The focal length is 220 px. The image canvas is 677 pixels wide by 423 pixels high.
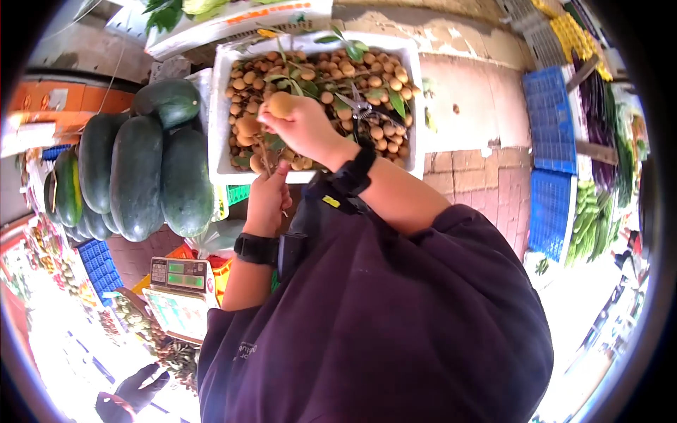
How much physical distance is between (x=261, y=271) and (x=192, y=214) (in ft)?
0.952

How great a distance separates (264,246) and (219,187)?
35.7cm

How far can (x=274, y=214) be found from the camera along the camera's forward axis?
11.20 inches

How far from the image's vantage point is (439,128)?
826mm

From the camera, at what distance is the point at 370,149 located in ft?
0.745

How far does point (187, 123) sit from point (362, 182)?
512mm

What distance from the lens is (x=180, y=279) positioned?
0.559m

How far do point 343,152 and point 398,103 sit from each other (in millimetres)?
287

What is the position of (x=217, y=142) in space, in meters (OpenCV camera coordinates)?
(-0.275, -0.175, 0.491)

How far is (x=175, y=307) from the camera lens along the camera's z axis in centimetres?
53.4

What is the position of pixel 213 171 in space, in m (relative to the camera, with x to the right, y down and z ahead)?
(-0.291, -0.101, 0.511)

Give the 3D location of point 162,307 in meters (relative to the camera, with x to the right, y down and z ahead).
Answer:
(-0.562, 0.341, 0.538)

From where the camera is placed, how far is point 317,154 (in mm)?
225

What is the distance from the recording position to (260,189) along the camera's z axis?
278mm

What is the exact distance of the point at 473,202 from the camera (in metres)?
0.983

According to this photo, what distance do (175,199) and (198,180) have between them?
7.1 cm

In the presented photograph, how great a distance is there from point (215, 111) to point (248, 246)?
38.3 cm

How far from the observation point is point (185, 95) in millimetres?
393
